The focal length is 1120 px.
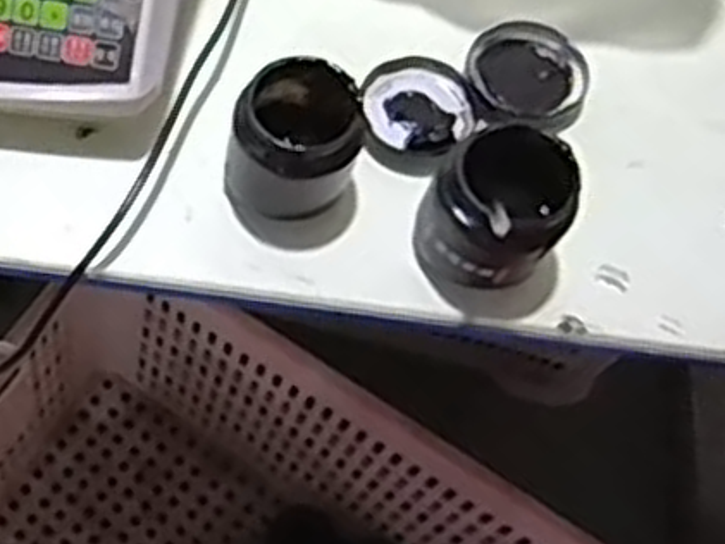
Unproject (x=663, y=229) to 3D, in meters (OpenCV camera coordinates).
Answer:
(0.153, -0.022, 0.669)

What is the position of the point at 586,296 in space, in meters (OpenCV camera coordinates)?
(0.110, 0.014, 0.640)

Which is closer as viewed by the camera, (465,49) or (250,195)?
(250,195)

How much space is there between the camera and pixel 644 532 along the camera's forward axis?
4.219 feet

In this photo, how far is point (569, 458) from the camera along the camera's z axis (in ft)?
4.227

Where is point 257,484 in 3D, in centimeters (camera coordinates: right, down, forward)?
(-11.2, 22.3, 118.2)

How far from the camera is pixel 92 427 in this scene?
1.164m

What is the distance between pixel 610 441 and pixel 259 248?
745mm

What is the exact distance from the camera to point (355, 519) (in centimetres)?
111.6

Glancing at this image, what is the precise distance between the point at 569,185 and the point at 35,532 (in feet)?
2.382

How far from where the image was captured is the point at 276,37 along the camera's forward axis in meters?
0.711

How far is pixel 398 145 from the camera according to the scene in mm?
654

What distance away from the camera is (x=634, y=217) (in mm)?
667

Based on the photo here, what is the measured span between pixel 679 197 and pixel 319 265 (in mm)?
200

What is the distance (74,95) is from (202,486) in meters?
0.671

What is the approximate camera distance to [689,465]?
126.1cm

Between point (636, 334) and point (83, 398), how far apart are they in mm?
691

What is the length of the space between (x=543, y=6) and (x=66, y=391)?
659 mm

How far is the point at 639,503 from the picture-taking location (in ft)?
4.204
